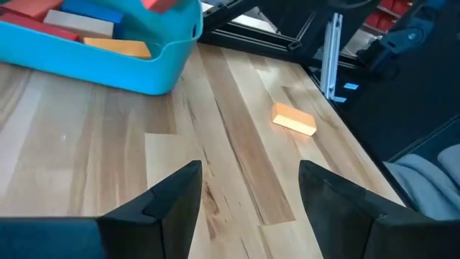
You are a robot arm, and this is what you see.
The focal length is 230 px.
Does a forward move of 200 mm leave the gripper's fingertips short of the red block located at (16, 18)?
No.

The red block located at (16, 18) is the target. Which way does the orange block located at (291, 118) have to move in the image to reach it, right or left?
left

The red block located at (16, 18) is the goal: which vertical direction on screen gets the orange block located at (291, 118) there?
up

